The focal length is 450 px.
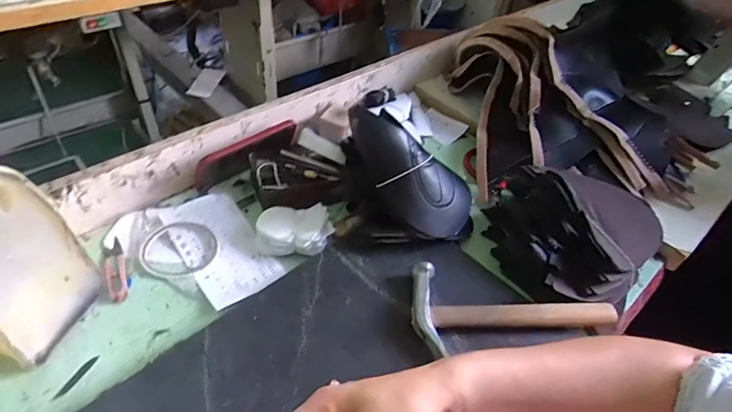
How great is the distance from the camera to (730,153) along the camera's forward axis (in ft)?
2.906

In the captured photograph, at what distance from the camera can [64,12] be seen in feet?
3.537

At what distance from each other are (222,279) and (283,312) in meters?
0.100

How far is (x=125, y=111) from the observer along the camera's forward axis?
1720 millimetres

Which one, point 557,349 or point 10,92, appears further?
point 10,92

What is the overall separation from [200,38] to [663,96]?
7.271 ft

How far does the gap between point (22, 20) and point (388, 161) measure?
3.330 ft

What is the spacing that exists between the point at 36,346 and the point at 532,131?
69.6cm

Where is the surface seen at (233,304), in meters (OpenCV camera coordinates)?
(-0.150, 0.112, 0.509)

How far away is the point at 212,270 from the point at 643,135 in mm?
734

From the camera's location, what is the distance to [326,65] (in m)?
2.047

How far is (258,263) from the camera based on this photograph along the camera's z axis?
22.32 inches

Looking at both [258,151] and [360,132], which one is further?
[258,151]

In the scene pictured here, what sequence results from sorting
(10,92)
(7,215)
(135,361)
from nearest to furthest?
(7,215)
(135,361)
(10,92)

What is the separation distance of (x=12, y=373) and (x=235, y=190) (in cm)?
32.2

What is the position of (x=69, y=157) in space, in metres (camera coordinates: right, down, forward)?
(-1.038, -0.171, 1.570)

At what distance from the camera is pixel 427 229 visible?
567 mm

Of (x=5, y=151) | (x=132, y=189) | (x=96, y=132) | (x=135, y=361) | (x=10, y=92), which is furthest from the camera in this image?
(x=10, y=92)

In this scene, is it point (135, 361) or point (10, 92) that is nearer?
point (135, 361)

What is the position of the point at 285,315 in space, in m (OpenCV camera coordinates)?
(-0.088, 0.121, 0.495)

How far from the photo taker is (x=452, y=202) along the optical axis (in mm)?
595

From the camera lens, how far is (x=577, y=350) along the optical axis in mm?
355

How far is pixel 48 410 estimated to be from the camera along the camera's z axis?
16.77 inches
